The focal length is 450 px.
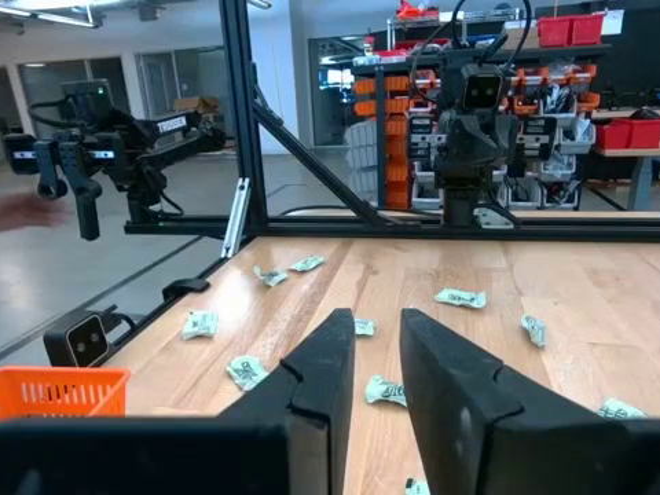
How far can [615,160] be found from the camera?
90.86 inches

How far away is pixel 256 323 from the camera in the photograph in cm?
49.6

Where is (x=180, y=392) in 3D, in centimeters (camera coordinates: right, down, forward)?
(-12.9, 12.5, 38.4)

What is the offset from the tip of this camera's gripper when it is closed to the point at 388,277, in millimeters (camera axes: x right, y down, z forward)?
(67, 20, 488)

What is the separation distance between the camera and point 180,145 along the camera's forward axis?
820 millimetres

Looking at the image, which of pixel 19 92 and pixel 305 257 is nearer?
pixel 305 257

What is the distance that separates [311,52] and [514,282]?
15.200ft

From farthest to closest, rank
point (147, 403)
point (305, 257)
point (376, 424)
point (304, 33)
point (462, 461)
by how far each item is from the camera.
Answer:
point (304, 33) → point (305, 257) → point (147, 403) → point (376, 424) → point (462, 461)

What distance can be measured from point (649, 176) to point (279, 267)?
230.9cm

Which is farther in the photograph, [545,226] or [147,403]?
[545,226]

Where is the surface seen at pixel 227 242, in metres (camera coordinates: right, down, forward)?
(-0.165, -0.008, 0.721)

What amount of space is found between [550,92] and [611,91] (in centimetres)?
197.8

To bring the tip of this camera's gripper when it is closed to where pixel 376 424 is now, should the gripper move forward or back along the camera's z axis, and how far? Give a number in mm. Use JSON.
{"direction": "forward", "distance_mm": 225}

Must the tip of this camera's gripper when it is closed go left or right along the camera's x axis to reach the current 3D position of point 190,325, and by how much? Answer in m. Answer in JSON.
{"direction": "left", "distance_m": 0.167}

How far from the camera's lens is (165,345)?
46.1 centimetres

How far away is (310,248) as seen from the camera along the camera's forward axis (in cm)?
72.4

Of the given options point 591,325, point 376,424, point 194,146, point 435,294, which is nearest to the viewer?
point 376,424

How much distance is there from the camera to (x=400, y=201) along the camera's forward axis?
2.703m

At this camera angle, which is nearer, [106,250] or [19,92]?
[106,250]

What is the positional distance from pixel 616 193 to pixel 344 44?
293.4 cm

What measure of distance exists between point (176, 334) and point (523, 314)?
1.238ft

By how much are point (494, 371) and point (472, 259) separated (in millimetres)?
594

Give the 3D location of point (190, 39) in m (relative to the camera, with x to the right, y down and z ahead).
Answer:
(-1.463, -2.183, 4.682)

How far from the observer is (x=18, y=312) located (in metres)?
2.496

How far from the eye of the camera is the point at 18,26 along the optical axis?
458.3cm

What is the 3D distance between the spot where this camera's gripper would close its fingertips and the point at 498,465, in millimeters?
54

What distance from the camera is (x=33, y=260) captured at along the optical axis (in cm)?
332.4
